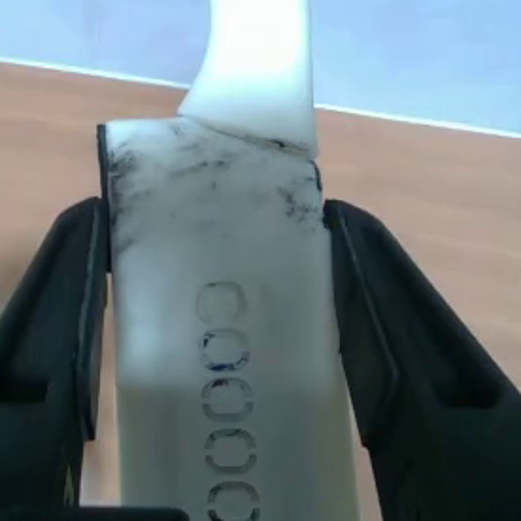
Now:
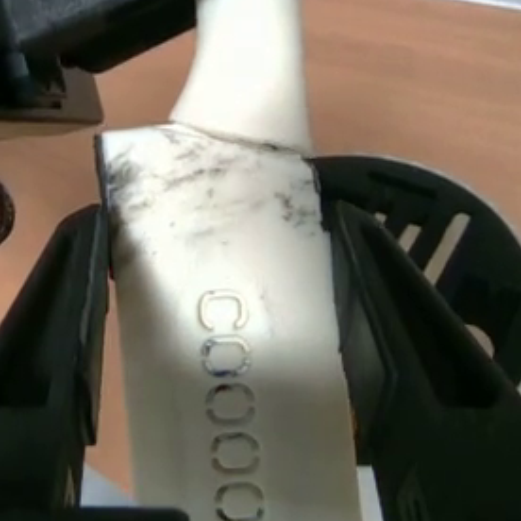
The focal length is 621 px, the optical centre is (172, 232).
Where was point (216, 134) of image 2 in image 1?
moved
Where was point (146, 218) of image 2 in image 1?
moved
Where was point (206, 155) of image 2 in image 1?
moved
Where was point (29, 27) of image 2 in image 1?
out of view
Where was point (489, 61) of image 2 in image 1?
hidden
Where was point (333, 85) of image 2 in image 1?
[1, 157]
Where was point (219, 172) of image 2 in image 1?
moved
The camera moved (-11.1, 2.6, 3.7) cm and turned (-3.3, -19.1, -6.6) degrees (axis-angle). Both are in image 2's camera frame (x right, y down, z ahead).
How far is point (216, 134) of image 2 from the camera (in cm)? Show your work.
Match in image 1: it moved, so can't triangulate
Depth by eye ≈ 12.6 cm
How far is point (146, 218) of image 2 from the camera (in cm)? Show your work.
Match in image 1: it moved, so can't triangulate
Depth by eye ≈ 12.1 cm
